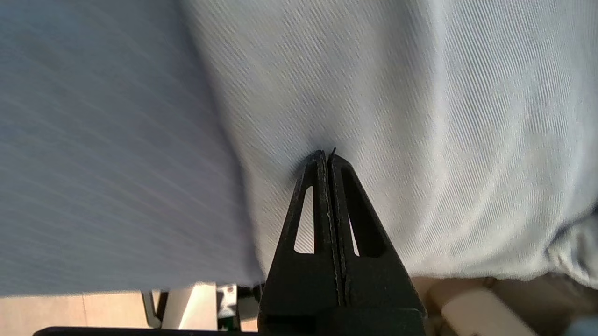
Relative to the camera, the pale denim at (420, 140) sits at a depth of 132mm.
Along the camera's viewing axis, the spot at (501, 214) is 195mm out.
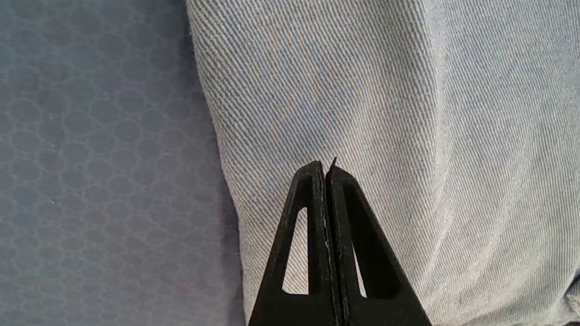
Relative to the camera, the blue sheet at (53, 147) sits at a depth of 114mm.
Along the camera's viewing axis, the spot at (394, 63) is 118mm out.
